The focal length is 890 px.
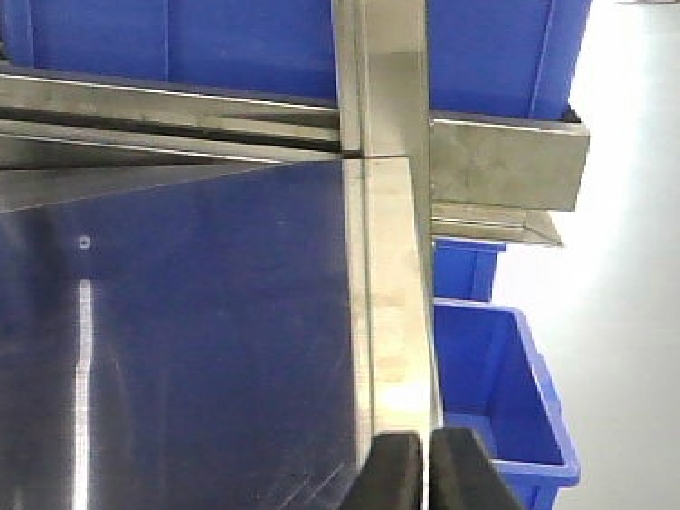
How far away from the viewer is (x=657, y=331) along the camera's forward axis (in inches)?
72.63

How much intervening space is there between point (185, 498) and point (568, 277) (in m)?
1.83

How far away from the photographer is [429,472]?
0.337ft

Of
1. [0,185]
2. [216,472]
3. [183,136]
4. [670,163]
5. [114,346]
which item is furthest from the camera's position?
[670,163]

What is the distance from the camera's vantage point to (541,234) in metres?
0.76

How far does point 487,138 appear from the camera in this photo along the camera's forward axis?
701 mm

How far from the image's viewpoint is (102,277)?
1.654 ft

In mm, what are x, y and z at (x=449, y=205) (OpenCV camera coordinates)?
(91, -42, 747)

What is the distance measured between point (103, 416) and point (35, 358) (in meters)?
0.06

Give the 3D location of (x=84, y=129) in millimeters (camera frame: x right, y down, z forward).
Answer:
(-187, -92, 682)

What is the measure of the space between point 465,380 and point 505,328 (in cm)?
9.8

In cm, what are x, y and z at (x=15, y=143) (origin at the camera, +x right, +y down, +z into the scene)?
(-23.0, -7.9, 66.9)

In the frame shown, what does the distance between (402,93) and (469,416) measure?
2.308ft

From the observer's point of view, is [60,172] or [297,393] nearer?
[297,393]

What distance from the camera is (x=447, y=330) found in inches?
48.08

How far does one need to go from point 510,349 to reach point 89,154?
2.171 feet

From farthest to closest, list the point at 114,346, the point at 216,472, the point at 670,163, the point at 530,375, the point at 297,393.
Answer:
the point at 670,163 → the point at 530,375 → the point at 114,346 → the point at 297,393 → the point at 216,472

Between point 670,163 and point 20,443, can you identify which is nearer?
point 20,443

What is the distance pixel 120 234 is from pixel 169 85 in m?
0.18

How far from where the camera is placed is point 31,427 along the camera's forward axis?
0.38 metres

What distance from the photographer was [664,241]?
2.21 m

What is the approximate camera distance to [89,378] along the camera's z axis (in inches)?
16.31

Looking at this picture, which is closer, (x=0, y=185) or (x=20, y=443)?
(x=20, y=443)
